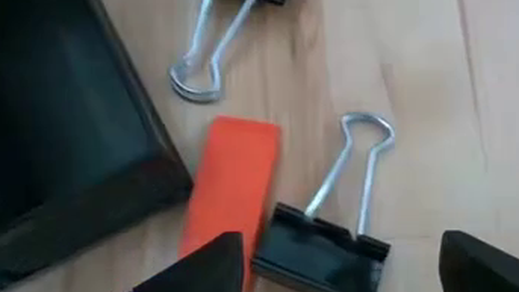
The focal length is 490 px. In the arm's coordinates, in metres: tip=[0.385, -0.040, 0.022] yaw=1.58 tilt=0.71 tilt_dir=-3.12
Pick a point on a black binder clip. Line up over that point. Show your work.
Black binder clip: pixel (326, 254)
Spot straight below the gripper: (342, 268)
Error right in the image ≈ -0.004 m
Error up in the image ≈ 0.004 m
Image right, in the arm's axes = (cos(yaw), sin(yaw)) = (cos(1.58), sin(1.58)) = (-0.009, 1.000)
Image up, in the arm's axes = (-sin(yaw), cos(yaw)) = (-1.000, -0.009)
Move = error right · image right + error up · image up = -0.004 · (-0.009, 1.000) + 0.004 · (-1.000, -0.009) = (-0.004, -0.004) m
Goal = tip + move = (0.385, -0.040) + (-0.004, -0.004) = (0.381, -0.044) m
Distance to move = √((-0.004)² + (-0.004)²) = 0.006 m
Lined up already (within 0.02 m)? 0.006 < 0.02, so yes
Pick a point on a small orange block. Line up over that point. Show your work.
Small orange block: pixel (229, 192)
Spot straight below the gripper: (342, 268)
Error right in the image ≈ -0.031 m
Error up in the image ≈ 0.021 m
Image right, in the arm's axes = (cos(yaw), sin(yaw)) = (cos(1.58), sin(1.58)) = (-0.009, 1.000)
Image up, in the arm's axes = (-sin(yaw), cos(yaw)) = (-1.000, -0.009)
Move = error right · image right + error up · image up = -0.031 · (-0.009, 1.000) + 0.021 · (-1.000, -0.009) = (-0.021, -0.031) m
Goal = tip + move = (0.385, -0.040) + (-0.021, -0.031) = (0.364, -0.071) m
Distance to move = √((-0.021)² + (-0.031)²) = 0.037 m
Lined up already (within 0.02 m)? 0.037 ≥ 0.02, so no
